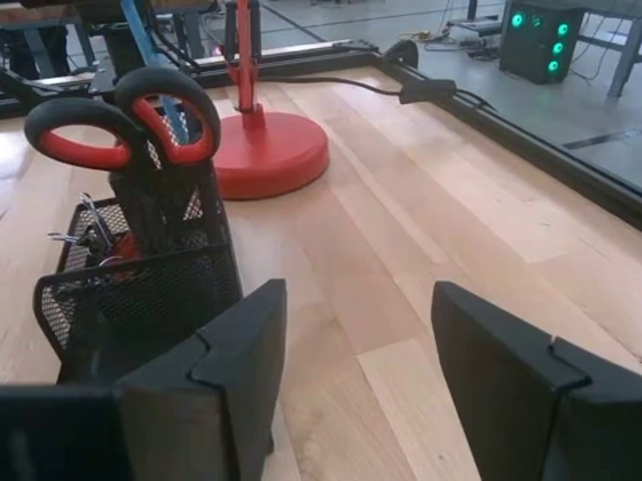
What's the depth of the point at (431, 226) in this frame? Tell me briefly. The range from the camera to the point at (431, 226) is 33.9 cm.
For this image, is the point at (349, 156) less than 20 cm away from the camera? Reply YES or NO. NO
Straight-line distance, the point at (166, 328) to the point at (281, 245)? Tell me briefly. A string stretched from the point at (166, 328) to the point at (281, 245) would measure 10.5 cm.
